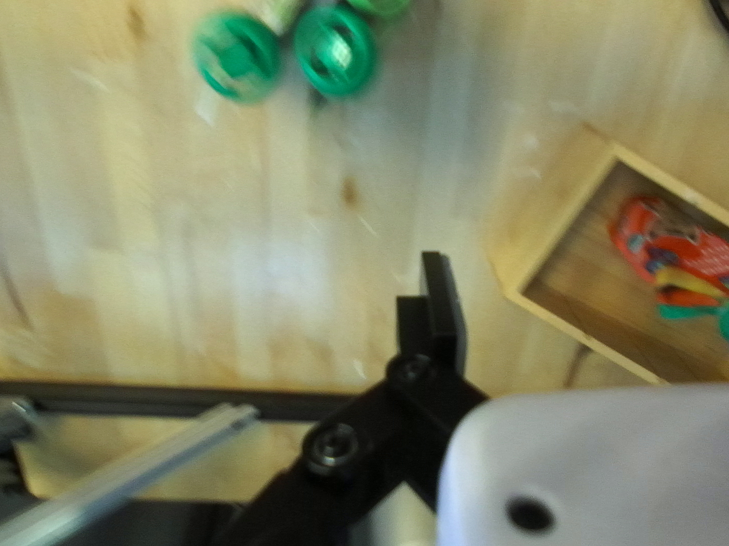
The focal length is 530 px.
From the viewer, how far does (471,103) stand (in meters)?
0.369

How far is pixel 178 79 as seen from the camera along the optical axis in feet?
1.181

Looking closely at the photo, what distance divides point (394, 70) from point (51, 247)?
29.5 centimetres

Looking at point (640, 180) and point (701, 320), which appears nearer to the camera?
point (640, 180)

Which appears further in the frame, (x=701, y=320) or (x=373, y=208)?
(x=701, y=320)

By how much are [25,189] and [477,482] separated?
42.6 cm

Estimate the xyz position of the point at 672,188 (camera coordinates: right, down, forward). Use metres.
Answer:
(0.197, -0.054, 0.331)

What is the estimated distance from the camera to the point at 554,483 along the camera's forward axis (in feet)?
0.245

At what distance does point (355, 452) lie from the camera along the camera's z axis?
0.102 m

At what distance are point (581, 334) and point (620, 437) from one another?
32.7 cm

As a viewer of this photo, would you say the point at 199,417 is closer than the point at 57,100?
No

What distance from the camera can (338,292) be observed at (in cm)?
44.5

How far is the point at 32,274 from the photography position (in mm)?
433

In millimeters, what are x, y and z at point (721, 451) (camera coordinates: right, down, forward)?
(51, 26, 75)

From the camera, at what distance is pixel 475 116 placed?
37.4 cm

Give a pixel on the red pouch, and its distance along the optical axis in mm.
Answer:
(684, 248), 339 mm

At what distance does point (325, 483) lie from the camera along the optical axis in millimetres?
99

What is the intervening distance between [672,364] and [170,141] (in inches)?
16.74
